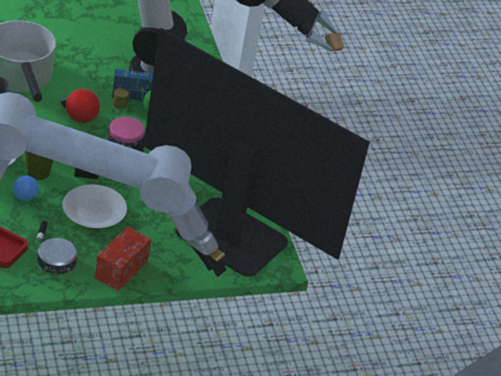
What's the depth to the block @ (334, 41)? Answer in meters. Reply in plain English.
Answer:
Around 3.55 m.
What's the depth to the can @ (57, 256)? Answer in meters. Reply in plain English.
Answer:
Around 3.24 m.
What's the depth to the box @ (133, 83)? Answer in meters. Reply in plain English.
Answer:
Around 3.71 m.
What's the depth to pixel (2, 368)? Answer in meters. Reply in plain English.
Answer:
Around 4.18 m.
